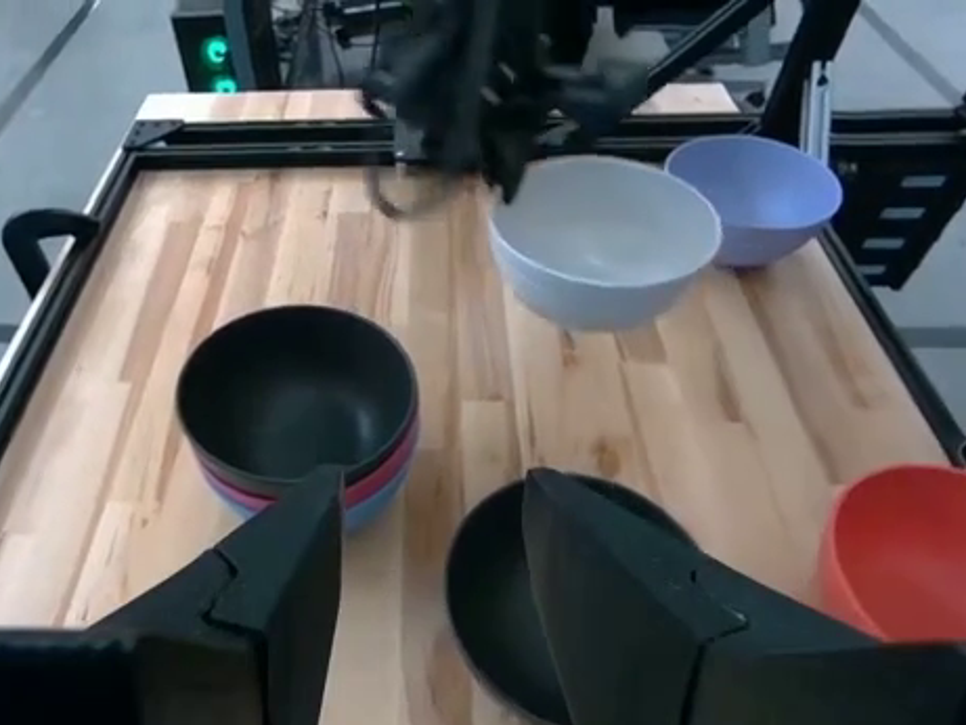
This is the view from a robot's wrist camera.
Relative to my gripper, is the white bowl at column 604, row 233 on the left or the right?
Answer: My answer: right.
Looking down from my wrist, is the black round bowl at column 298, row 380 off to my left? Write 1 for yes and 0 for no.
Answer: 1
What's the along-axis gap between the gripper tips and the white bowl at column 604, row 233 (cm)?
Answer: Approx. 39.4cm.
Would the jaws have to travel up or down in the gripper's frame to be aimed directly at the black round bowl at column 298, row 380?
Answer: Shift down.
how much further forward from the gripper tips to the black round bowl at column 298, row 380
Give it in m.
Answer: The black round bowl at column 298, row 380 is 0.376m ahead.
